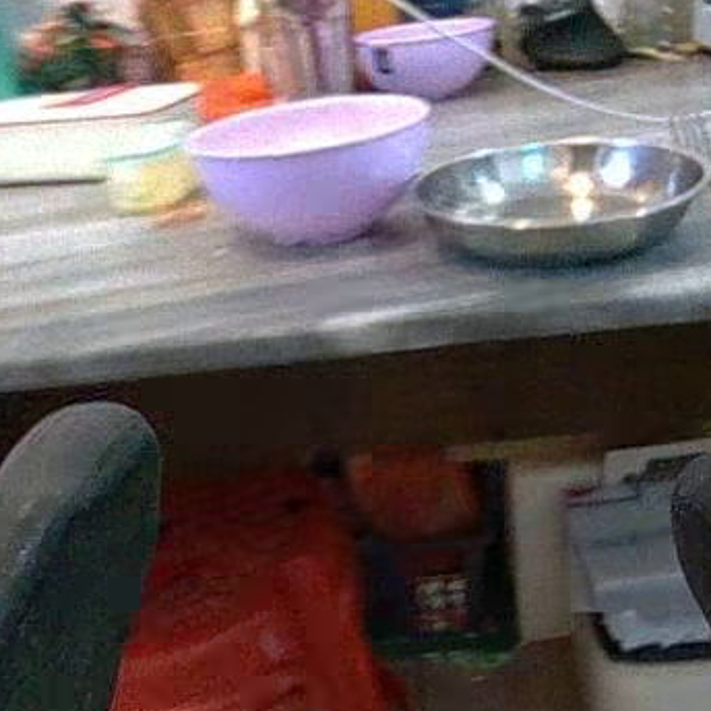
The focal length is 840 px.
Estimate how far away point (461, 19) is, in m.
0.851
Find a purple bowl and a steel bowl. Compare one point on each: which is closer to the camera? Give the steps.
Purple bowl: pixel (308, 166), depth: about 43.6 cm
Steel bowl: pixel (565, 199), depth: about 48.8 cm
Compare the depths: 43.6 < 48.8
Closer: purple bowl
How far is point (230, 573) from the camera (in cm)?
64.1
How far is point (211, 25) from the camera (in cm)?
86.2
